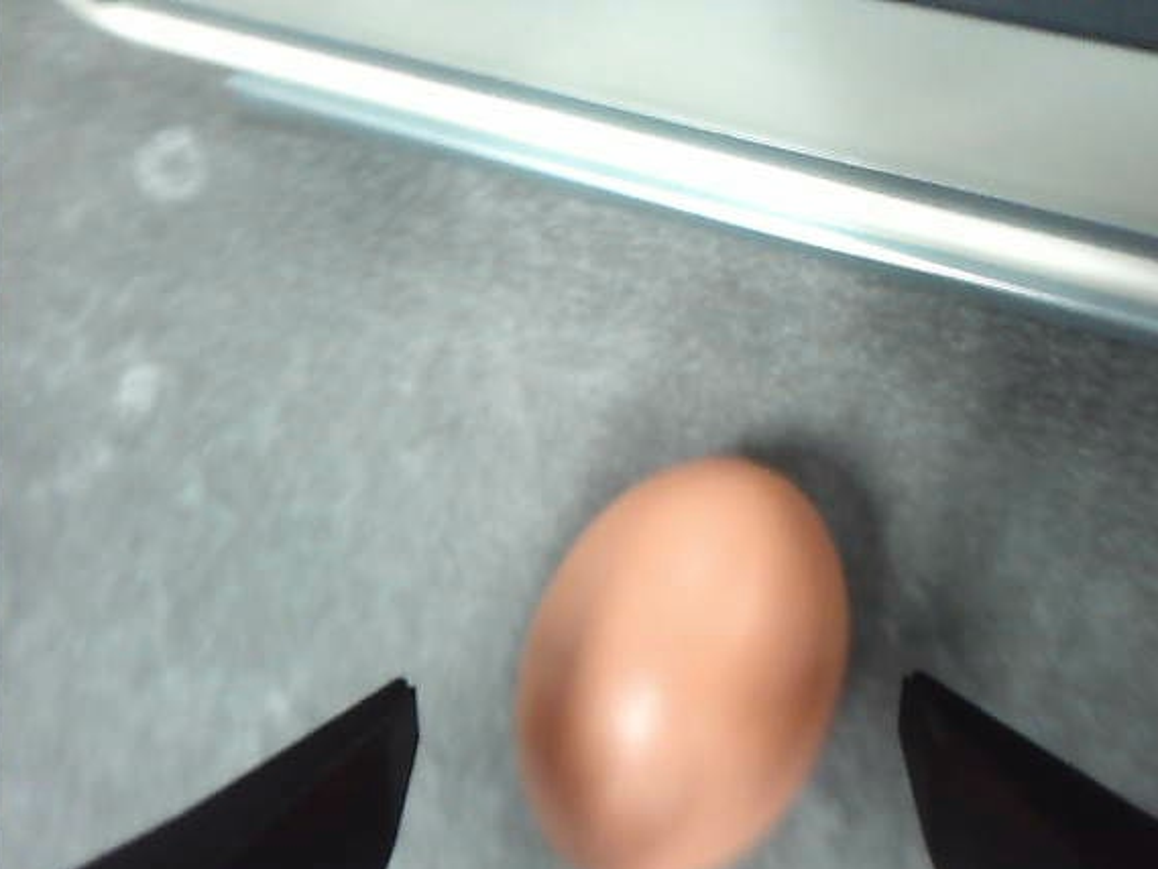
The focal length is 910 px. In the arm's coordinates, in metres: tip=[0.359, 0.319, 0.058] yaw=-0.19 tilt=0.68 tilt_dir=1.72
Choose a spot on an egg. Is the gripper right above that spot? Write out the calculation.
Egg: pixel (686, 672)
Where the gripper would land: (662, 705)
Offset right in the image: about 0.004 m
Offset up in the image: about 0.004 m
Image right, in the arm's axes = (cos(yaw), sin(yaw)) = (cos(-0.19), sin(-0.19)) = (0.982, -0.189)
Image up, in the arm's axes = (-sin(yaw), cos(yaw)) = (0.189, 0.982)
Move = offset right * image right + offset up * image up = 0.004 * (0.982, -0.189) + 0.004 * (0.189, 0.982) = (0.005, 0.003) m
Target = tip + move = (0.359, 0.319) + (0.005, 0.003) = (0.364, 0.322) m
Length of the move = sqrt(0.005^2 + 0.003^2) = 0.006 m
Lined up (within 0.02 m)? 0.006 < 0.02, so yes
